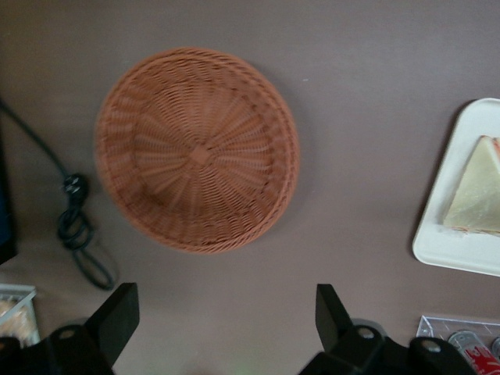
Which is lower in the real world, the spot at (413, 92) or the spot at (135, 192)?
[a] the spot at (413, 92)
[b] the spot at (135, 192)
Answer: [a] the spot at (413, 92)
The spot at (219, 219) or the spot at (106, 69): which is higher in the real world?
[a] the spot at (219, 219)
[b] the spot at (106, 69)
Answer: [a] the spot at (219, 219)
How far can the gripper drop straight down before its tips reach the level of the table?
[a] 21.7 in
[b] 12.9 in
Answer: [b] 12.9 in
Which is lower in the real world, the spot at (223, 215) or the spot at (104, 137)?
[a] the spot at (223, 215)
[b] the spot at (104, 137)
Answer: [a] the spot at (223, 215)
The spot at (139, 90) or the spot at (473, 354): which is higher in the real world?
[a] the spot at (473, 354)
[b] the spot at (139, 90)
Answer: [a] the spot at (473, 354)
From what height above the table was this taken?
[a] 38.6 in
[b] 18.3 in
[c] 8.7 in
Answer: [b] 18.3 in
